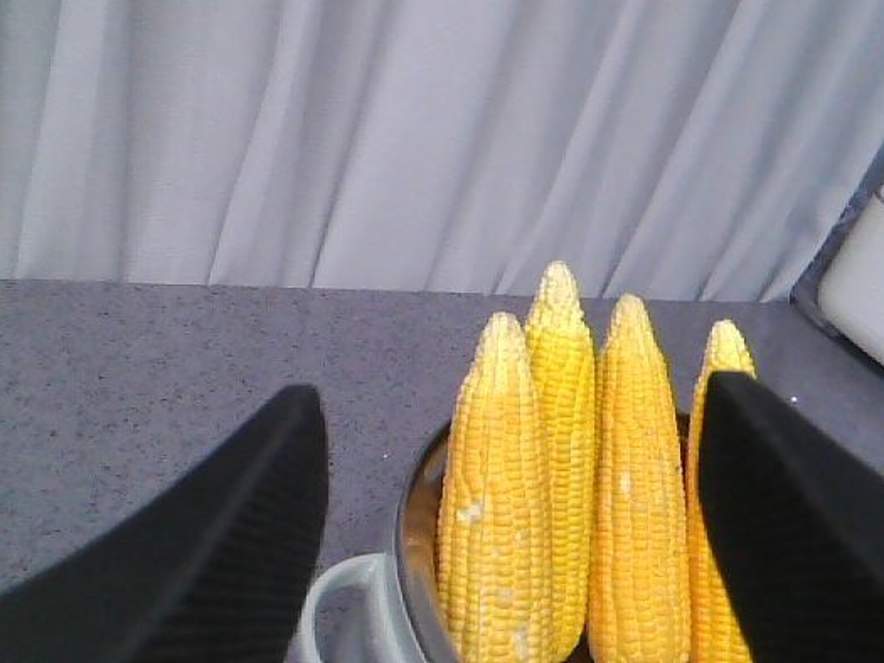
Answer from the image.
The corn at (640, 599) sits 308 mm from the gripper's fingertips.
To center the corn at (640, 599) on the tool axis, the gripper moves 62 mm right and 231 mm down.
